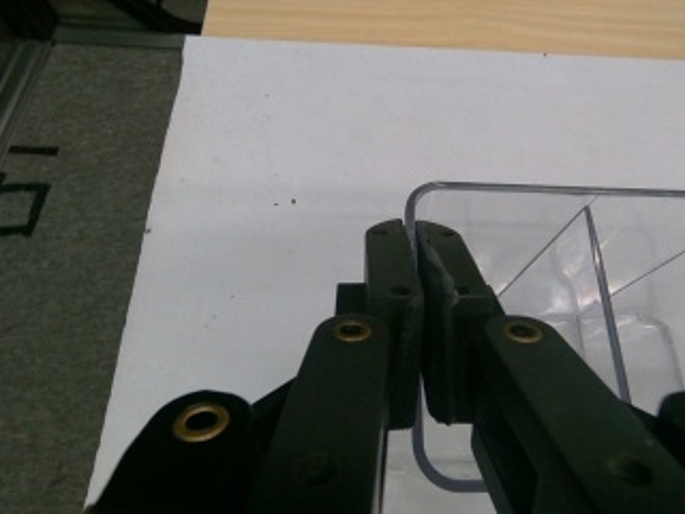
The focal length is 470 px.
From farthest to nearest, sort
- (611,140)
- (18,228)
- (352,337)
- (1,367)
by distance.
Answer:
1. (18,228)
2. (1,367)
3. (611,140)
4. (352,337)

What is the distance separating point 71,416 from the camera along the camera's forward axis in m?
0.754

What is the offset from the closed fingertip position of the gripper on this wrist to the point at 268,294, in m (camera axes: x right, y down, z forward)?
(-0.050, 0.014, 0.092)

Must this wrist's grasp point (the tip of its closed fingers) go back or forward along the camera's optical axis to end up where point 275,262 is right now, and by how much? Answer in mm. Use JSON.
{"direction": "forward", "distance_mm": 98}

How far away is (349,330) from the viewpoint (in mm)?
77

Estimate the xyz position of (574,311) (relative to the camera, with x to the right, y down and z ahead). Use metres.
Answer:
(0.104, 0.025, 0.200)

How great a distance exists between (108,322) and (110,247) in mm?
143

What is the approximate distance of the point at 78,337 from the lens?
805mm

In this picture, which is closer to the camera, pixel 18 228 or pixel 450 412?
pixel 450 412

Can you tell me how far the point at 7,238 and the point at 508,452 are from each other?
102.8cm

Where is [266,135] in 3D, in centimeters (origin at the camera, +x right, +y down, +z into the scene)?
(-3.8, -6.1, 23.6)

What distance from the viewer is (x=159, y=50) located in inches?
42.15

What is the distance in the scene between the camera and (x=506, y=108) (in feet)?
0.795

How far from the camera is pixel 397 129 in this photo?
23.8 centimetres

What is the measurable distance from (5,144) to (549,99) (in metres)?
1.071

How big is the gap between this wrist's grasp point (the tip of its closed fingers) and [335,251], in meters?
0.102

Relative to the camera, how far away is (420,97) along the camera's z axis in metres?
0.246

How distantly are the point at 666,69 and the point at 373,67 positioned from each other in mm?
169

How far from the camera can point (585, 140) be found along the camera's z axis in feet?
0.766

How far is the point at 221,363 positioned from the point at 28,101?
108.5cm

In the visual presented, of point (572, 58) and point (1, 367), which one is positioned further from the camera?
point (1, 367)

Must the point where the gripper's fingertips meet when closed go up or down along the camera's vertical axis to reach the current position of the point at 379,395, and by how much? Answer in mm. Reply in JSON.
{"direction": "down", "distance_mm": 17}

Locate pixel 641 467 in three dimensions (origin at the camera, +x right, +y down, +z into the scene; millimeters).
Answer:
(33, 24, 49)

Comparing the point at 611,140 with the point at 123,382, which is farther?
the point at 611,140

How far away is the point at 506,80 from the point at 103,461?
0.260m

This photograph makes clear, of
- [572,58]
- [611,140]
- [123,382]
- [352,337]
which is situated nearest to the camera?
[352,337]

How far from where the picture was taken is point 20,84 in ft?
3.384
